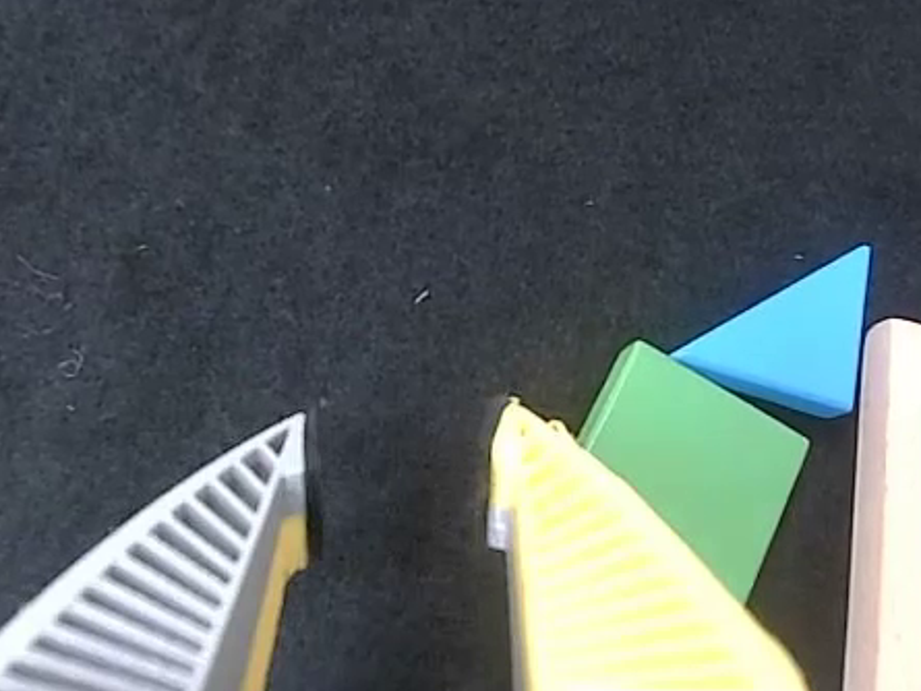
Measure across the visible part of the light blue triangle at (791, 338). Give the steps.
Actual span ~ 2.5 cm
Endpoints: (767, 296), (836, 417)
Span in pixels = sqrt((836 - 767)**2 + (417 - 296)**2) = 139 px
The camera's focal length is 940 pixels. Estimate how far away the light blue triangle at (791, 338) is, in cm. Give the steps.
Distance = focal length * actual span / span in pixels = 940 * 2.5 / 139 = 16.9 cm
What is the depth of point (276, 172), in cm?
17.8
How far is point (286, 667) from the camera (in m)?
0.151
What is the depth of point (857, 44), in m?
0.203
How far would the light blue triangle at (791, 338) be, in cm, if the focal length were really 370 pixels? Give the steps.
Distance = focal length * actual span / span in pixels = 370 * 2.5 / 139 = 6.7 cm
